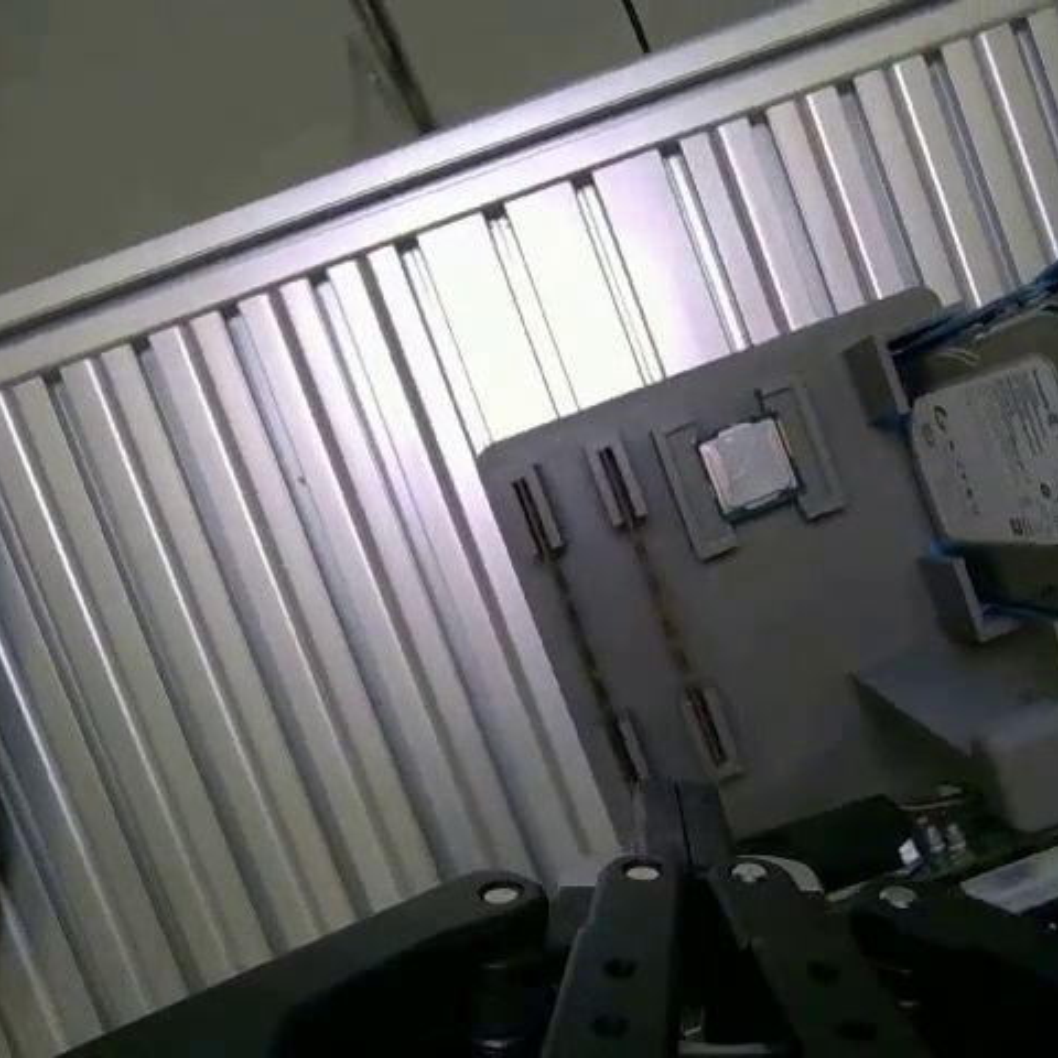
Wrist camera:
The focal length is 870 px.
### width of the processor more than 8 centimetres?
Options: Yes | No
No

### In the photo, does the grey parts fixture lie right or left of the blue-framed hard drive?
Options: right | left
left

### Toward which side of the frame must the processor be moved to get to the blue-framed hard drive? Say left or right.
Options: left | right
right

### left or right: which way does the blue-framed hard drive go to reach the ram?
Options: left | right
left

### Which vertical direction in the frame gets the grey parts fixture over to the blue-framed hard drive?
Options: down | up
up

